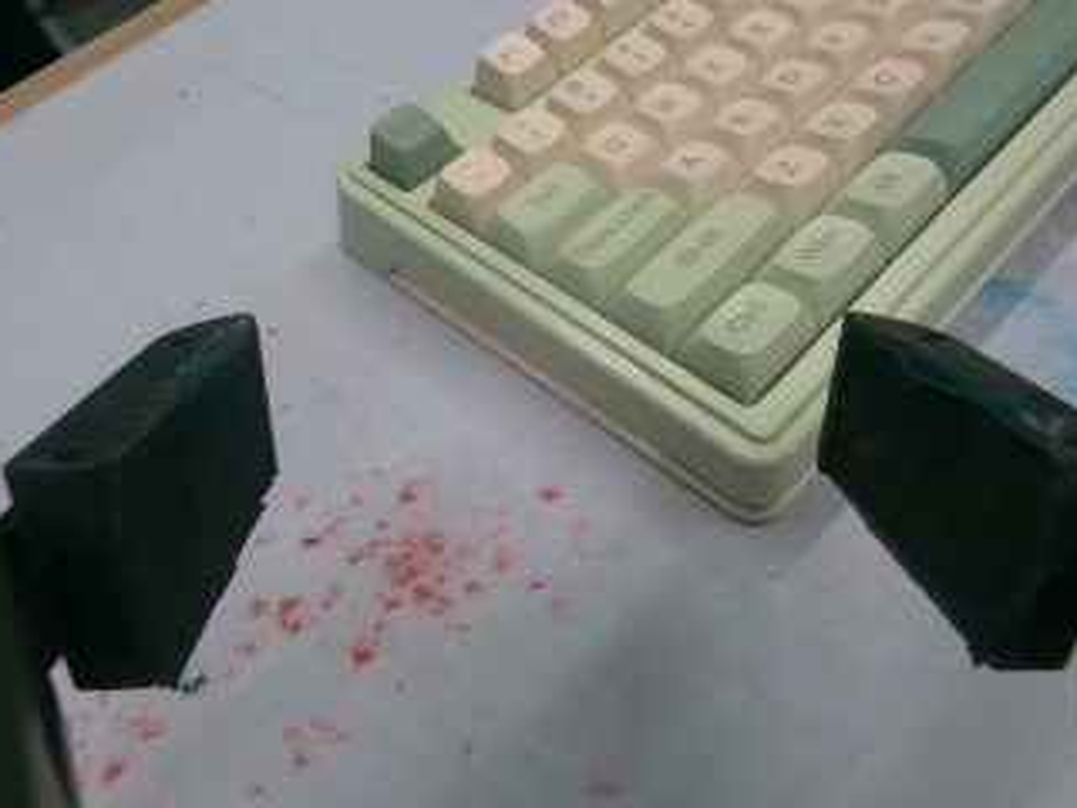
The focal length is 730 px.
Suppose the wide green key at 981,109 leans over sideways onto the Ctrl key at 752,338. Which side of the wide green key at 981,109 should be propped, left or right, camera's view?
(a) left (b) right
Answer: a
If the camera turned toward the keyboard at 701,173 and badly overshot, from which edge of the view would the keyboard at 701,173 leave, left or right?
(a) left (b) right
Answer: a
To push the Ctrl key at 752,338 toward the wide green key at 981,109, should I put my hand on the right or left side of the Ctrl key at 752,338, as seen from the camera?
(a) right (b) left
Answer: b
